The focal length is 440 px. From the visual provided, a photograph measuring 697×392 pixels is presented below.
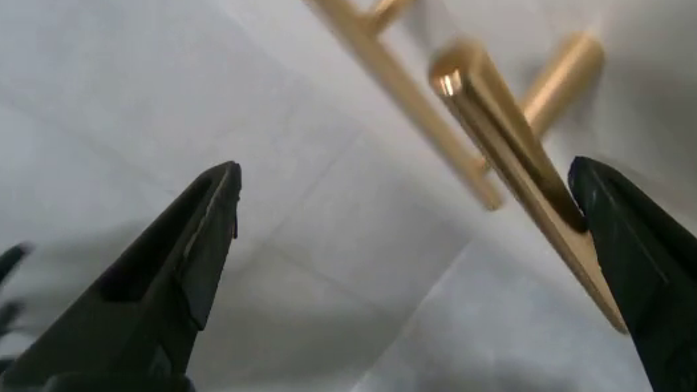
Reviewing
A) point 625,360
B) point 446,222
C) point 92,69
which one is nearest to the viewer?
point 92,69

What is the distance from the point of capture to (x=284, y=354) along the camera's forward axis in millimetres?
810

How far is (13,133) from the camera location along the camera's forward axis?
0.460 m

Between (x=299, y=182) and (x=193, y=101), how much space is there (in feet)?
0.592

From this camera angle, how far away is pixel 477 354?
81.9 cm

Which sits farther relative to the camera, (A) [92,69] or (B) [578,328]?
(B) [578,328]

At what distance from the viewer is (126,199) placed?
53.3 cm

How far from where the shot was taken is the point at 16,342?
0.557 metres

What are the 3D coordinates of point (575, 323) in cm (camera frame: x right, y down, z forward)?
(37.5, 21.0, 69.1)

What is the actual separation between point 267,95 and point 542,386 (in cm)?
63.4

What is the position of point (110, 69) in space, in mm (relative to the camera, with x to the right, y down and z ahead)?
(-251, -134, 467)

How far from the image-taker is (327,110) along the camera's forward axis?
1.931 ft

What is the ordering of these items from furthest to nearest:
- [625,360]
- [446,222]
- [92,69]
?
1. [446,222]
2. [625,360]
3. [92,69]

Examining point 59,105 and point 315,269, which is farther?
point 315,269

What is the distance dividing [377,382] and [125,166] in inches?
27.40

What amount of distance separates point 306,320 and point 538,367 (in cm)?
41.0

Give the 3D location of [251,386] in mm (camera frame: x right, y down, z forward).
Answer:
(-175, 347, 807)

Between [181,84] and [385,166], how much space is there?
1.027 feet

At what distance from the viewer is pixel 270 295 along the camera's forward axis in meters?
0.727

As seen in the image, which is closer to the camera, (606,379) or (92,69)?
(92,69)

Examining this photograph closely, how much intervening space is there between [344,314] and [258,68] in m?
0.494

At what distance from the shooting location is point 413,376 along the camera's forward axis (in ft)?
2.947

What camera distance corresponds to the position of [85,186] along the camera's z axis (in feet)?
1.664
